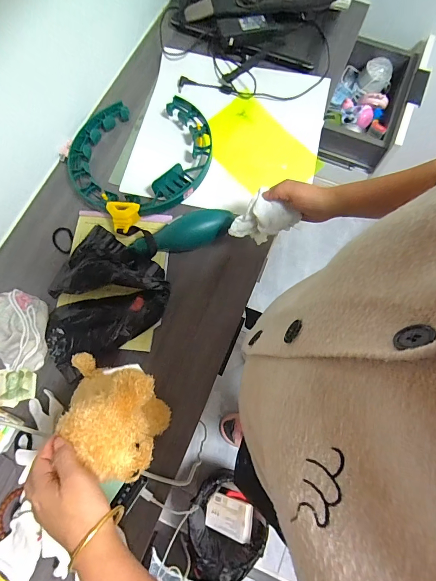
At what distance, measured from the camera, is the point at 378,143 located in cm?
84.4

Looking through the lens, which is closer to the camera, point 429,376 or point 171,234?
point 429,376

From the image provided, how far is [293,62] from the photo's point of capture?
2.677ft

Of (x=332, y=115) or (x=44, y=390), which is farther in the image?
(x=332, y=115)

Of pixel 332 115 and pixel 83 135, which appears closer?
pixel 83 135

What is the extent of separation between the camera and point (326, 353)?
0.211 meters

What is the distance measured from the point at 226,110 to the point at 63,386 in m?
0.686

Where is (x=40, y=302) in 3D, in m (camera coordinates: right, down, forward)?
(-0.330, 0.022, 0.606)

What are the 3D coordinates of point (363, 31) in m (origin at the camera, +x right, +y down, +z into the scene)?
(0.408, -0.727, 0.911)

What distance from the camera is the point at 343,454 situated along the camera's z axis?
0.610ft

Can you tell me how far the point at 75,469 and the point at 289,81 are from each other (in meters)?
0.915

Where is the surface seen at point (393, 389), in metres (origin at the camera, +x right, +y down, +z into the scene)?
(0.092, 0.052, 0.171)

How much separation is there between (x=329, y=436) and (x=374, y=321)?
7.5 cm

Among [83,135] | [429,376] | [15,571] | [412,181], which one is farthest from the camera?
[83,135]

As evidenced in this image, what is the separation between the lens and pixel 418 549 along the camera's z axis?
0.147m

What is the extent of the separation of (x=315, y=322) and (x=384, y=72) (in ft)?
3.277

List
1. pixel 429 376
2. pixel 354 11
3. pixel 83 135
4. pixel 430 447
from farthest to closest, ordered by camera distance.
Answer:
pixel 354 11 > pixel 83 135 > pixel 429 376 > pixel 430 447

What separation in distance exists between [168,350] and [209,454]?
0.868 meters

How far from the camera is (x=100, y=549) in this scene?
286mm

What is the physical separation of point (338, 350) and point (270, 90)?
887 mm

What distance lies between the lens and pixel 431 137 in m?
0.884

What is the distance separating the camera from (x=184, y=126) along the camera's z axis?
75.1 cm

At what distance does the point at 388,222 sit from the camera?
23.7 cm
